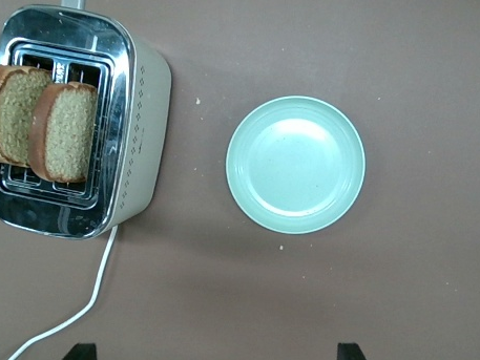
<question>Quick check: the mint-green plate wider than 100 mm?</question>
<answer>yes</answer>
